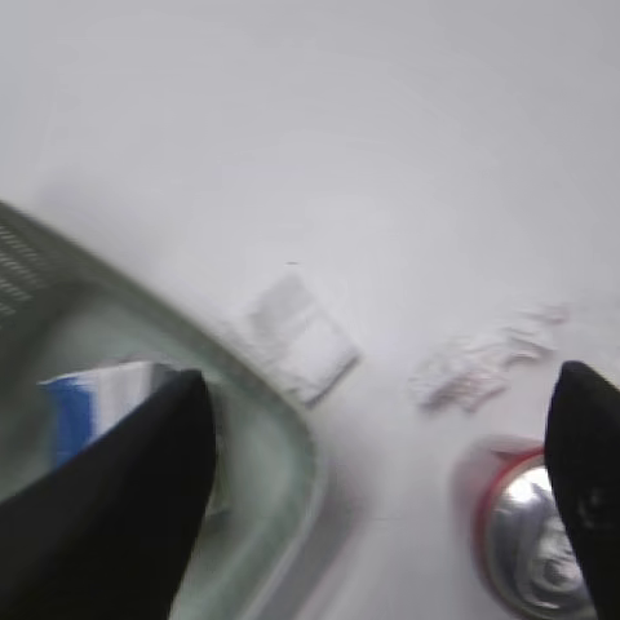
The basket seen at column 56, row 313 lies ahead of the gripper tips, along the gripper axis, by 0.219 metres.
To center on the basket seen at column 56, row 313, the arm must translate left.
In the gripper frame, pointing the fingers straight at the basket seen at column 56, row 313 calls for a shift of 0.177 metres left and 0.086 metres down.
